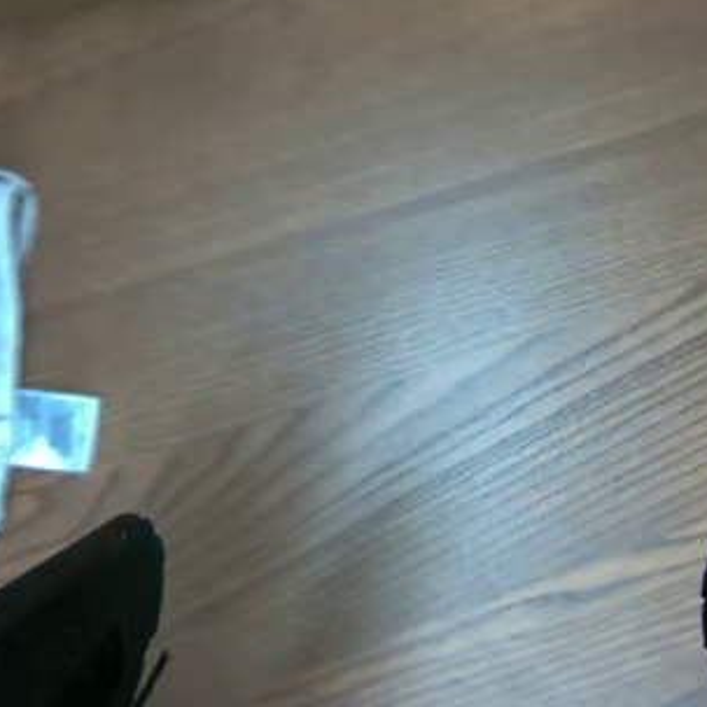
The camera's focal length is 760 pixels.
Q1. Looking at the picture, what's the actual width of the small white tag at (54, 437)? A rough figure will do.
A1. 0.04 m.

